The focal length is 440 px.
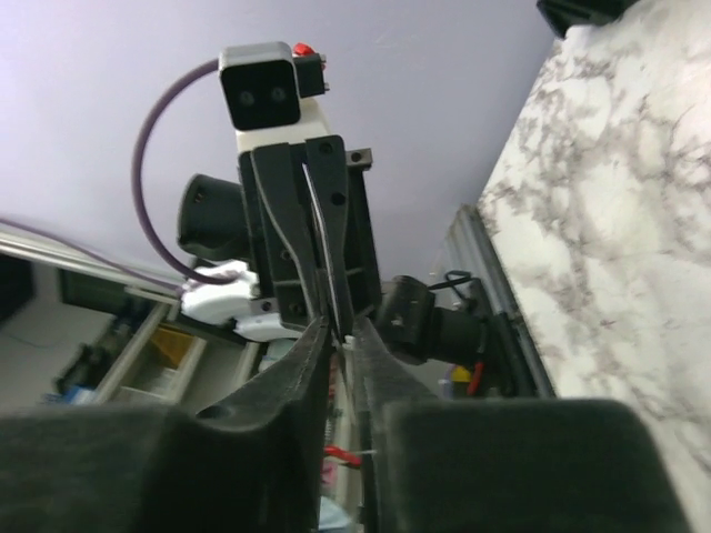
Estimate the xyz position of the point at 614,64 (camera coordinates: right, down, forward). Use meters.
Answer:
(0.238, -0.191, 0.401)

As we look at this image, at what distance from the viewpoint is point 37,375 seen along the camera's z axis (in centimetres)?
240.5

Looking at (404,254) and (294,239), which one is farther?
(404,254)

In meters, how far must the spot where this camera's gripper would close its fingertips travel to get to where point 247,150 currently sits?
0.149

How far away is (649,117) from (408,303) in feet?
0.894

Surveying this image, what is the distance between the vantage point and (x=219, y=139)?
0.681 m

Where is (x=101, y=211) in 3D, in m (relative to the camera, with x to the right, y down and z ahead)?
(-0.461, -0.104, 0.774)

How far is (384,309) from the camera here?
473mm

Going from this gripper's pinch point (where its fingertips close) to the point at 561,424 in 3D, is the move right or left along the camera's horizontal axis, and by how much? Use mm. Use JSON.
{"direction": "right", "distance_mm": 21}

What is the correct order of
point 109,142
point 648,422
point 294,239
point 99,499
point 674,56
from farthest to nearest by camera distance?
1. point 109,142
2. point 674,56
3. point 648,422
4. point 294,239
5. point 99,499

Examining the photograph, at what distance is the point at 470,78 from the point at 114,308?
2886mm

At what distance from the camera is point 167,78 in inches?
25.24

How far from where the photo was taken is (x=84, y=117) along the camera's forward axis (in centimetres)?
68.0

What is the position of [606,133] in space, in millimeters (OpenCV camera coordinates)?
(222, -122, 387)

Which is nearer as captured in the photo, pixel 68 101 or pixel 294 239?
pixel 294 239

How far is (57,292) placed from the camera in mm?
2793

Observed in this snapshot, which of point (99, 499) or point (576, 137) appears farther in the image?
point (576, 137)

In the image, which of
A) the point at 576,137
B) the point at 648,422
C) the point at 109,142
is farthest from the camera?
the point at 109,142

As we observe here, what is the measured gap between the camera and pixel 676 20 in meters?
0.336

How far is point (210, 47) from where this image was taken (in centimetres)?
61.3

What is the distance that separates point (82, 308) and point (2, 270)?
1.572 feet

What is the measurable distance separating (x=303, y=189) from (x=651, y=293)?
0.243m

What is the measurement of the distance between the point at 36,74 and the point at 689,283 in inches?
33.25

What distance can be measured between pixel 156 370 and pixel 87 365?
356mm

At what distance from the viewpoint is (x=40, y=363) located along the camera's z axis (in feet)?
8.074

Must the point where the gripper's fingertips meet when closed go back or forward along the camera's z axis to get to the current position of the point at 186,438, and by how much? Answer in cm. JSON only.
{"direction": "back", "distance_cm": 11.3}

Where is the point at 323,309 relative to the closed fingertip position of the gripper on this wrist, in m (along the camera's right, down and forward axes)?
(-0.009, -0.003, 0.032)
